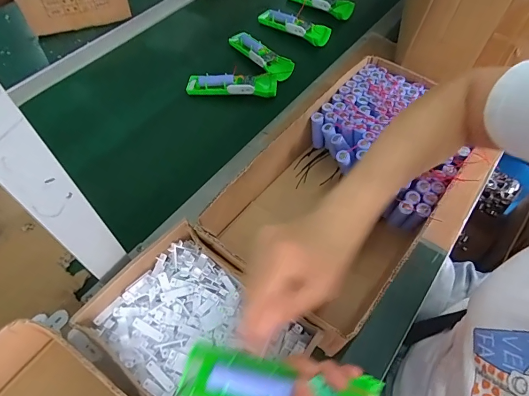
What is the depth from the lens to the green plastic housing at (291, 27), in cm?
77.2
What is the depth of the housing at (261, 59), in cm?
70.8
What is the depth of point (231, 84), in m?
0.65
